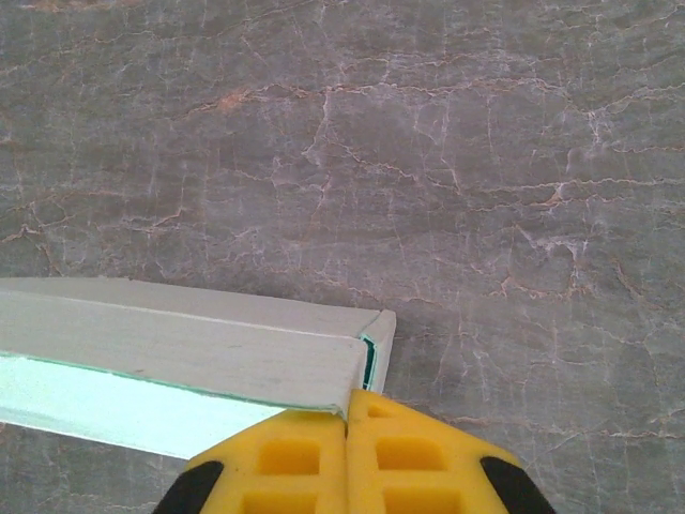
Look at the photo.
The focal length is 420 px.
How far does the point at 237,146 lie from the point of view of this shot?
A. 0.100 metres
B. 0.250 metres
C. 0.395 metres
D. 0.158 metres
B. 0.250 metres
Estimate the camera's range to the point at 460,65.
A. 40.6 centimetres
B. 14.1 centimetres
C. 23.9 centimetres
C. 23.9 centimetres
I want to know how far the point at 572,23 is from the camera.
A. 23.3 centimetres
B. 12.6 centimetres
A. 23.3 centimetres
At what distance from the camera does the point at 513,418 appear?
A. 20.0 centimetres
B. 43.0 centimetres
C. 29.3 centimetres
A. 20.0 centimetres
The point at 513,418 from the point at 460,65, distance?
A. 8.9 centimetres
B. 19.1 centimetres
B. 19.1 centimetres
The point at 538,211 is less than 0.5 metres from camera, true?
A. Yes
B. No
A. Yes
